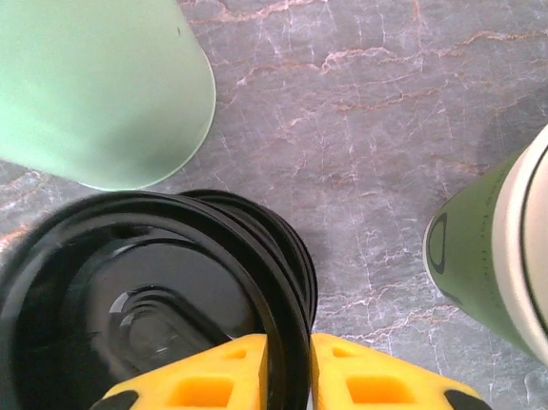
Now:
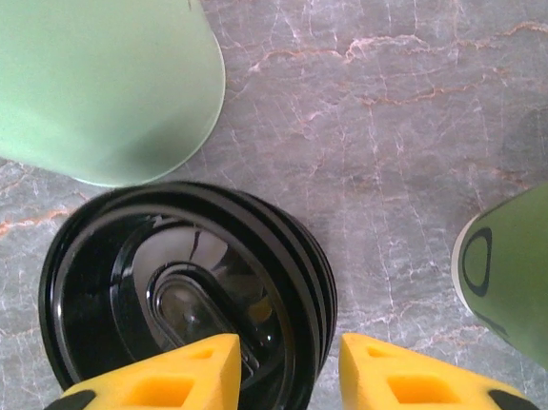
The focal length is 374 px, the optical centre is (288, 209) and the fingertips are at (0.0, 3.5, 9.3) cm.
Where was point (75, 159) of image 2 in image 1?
[86, 165]
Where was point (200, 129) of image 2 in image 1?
[194, 138]
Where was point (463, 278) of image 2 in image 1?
[430, 261]
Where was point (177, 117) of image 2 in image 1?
[173, 127]
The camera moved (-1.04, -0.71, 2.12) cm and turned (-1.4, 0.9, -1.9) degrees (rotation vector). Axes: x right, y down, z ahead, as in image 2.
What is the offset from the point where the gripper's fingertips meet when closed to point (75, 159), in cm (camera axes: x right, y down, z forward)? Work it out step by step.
In image 1: (86, 165)
Lens distortion: small
Corrected for the turn = (86, 165) rotated by (1.4, -0.9, 1.9) degrees = (79, 148)
Shift in y = 148 − 159 = -11 px
Pixels from centre = 148 − 209 = -61 px
Depth = (focal length × move down − pixels from centre × move ahead) ÷ shift = (374 × (-0.71) − (-61) × 2.12) ÷ (-11) = (-265.54 − (-129.32)) ÷ (-11) = -136.22 ÷ (-11) = 12.4 cm
Right of the camera = (x − centre x) × depth ÷ focal length = (75 − 288) × 12.4 ÷ 374 = -7.1 cm
Down from the camera = (y − centre y) × depth ÷ focal length = (159 − 209) × 12.4 ÷ 374 = -1.7 cm
Offset = (right, down, depth) − fingertips = (-7.1, -1.7, 12.4) − (0.0, 3.5, 9.3) = (-7.1, -5.2, 3.1) cm
Between the fingers? no
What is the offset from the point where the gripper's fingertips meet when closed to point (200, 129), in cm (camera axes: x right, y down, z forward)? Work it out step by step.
In image 1: (194, 138)
Lens distortion: small
Corrected for the turn = (194, 138) rotated by (1.4, -0.9, 1.9) degrees = (190, 125)
Shift in x = 190 − 200 = -10 px
Pixels from centre = 190 − 288 = -98 px
Depth = (focal length × move right − pixels from centre × move ahead) ÷ shift = (374 × (-1.04) − (-98) × 2.12) ÷ (-10) = (-388.96 − (-207.76)) ÷ (-10) = -181.2 ÷ (-10) = 18.1 cm
Right of the camera = (x − centre x) × depth ÷ focal length = (200 − 288) × 18.1 ÷ 374 = -4.3 cm
Down from the camera = (y − centre y) × depth ÷ focal length = (129 − 209) × 18.1 ÷ 374 = -3.9 cm
Offset = (right, down, depth) − fingertips = (-4.3, -3.9, 18.1) − (0.0, 3.5, 9.3) = (-4.3, -7.4, 8.8) cm
Between the fingers? no
